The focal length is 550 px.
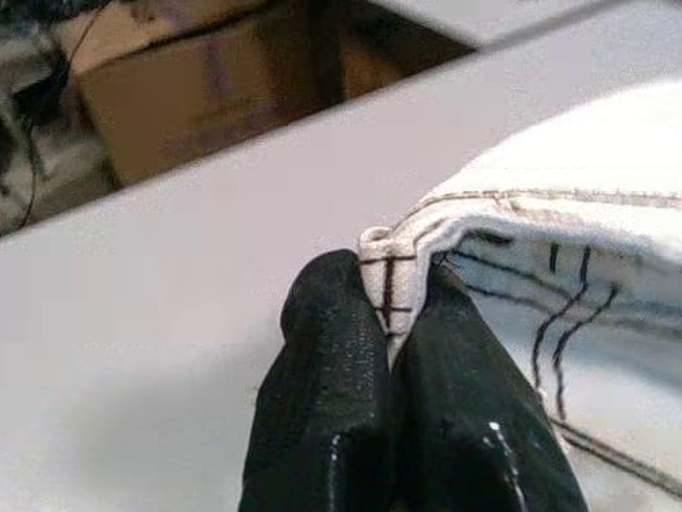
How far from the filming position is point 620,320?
4.43 inches

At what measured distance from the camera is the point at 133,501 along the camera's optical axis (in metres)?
0.261

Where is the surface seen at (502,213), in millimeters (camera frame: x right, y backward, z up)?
(24, -81, 6)

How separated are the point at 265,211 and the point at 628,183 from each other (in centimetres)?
32.1

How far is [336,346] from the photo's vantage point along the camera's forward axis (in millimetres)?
66

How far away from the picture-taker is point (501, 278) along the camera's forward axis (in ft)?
0.346

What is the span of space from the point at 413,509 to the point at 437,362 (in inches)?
0.71

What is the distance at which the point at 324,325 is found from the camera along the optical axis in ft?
0.223

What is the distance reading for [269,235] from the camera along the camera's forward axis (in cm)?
38.0

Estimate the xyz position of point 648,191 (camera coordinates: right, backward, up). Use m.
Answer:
(0.052, -0.092, 0.011)

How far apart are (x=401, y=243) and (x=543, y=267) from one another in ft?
0.139

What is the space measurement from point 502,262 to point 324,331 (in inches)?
1.97

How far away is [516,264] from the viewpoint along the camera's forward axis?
0.105 metres

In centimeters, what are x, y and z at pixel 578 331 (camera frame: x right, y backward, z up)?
(4.9, -11.4, -1.5)

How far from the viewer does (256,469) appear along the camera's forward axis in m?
0.061

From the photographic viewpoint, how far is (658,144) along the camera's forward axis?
10.8cm
